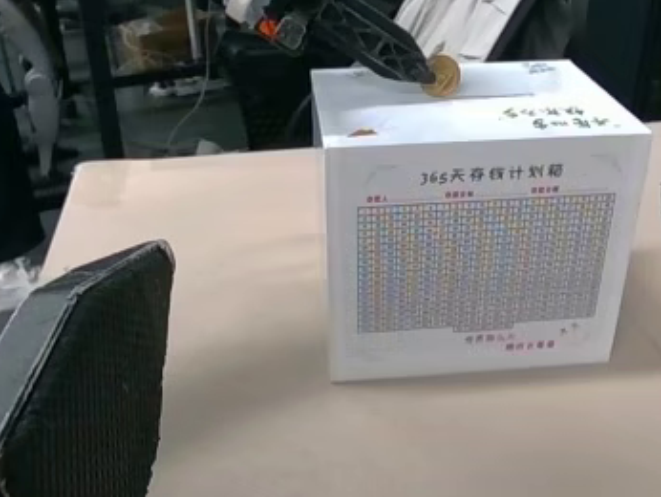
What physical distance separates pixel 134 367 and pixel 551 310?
37.4 cm

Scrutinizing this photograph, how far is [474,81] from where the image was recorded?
1.427ft

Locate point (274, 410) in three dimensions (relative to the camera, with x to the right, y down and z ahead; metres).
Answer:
(-0.031, 0.089, 0.422)

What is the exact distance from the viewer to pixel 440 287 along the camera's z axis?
1.332ft

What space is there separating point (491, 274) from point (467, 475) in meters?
0.105

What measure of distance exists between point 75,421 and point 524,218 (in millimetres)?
342

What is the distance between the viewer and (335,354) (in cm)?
42.5

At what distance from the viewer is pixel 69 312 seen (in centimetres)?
7.5

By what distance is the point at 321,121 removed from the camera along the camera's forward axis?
0.387 m

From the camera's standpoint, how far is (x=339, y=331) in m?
0.414

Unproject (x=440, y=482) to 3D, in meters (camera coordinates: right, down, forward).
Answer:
(0.056, 0.118, 0.389)

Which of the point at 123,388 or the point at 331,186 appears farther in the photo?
the point at 331,186

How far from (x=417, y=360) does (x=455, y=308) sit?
42 mm

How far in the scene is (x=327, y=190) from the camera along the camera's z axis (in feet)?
1.217

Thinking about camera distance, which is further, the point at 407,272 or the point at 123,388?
the point at 407,272

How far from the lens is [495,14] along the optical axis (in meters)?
1.148

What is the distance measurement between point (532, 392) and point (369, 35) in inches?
9.03

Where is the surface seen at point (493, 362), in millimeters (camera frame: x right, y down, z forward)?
(96, 66, 447)

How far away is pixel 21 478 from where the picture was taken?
0.063 m

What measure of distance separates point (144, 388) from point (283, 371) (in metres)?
0.365
